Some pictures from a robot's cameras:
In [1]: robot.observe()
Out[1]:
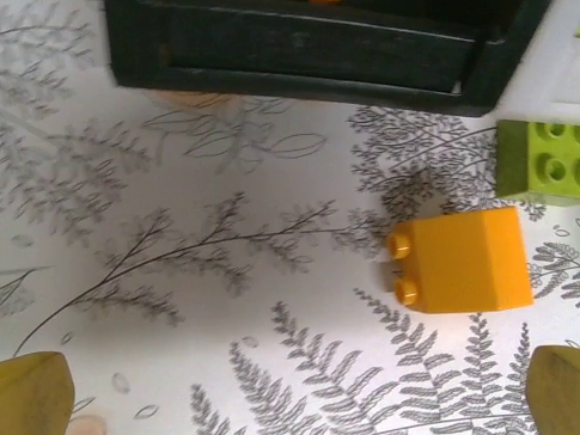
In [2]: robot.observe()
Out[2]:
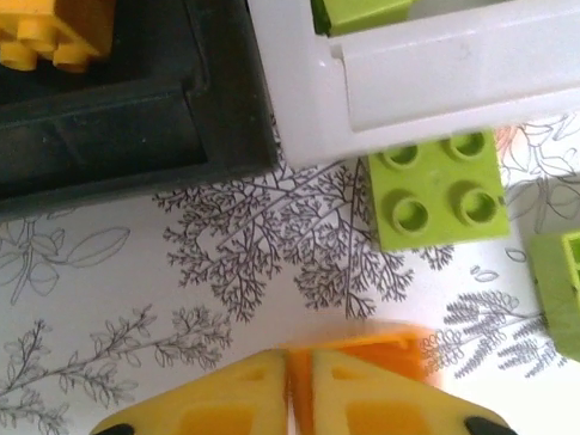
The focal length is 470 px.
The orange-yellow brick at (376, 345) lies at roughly 128 mm from the camera.
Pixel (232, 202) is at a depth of 136 mm.
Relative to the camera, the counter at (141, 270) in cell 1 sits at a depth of 154 mm.
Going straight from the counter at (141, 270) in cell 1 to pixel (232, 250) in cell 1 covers 30 mm.
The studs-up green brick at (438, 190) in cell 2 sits 113 mm from the camera.
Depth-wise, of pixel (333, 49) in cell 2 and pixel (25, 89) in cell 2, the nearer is pixel (333, 49) in cell 2.
